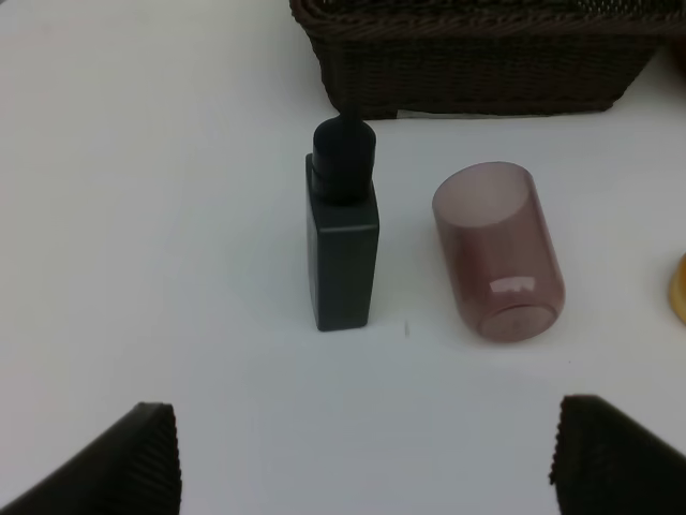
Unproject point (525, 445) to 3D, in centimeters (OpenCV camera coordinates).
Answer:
(10.4, 10.8, 37.1)

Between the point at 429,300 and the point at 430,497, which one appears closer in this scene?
the point at 430,497

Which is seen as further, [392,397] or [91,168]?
[91,168]

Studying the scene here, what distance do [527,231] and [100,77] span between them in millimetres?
386

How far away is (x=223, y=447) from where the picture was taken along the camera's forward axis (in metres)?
0.367

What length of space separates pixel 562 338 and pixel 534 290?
0.190 feet

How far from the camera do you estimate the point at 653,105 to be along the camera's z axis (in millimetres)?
557

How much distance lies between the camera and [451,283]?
0.419m

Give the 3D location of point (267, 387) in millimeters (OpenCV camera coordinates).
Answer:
(-44, 80, 390)

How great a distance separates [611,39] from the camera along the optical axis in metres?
0.465

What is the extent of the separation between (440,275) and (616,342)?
118mm

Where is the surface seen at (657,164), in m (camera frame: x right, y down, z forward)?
(0.247, -0.070, 0.515)

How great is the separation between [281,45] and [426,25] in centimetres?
19.2

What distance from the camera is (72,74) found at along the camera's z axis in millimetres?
565

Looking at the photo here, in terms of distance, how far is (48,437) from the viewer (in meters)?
0.369

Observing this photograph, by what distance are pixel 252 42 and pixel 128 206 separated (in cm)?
21.3

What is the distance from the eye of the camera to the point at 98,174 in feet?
1.626

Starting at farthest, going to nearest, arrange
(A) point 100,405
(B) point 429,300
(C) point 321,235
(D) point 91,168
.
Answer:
(D) point 91,168, (B) point 429,300, (A) point 100,405, (C) point 321,235

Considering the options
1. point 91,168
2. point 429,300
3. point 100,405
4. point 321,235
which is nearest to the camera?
point 321,235

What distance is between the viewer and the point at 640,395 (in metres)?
0.392

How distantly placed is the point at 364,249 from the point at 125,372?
169mm

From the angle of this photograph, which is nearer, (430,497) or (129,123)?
(430,497)

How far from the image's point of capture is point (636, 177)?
19.95 inches
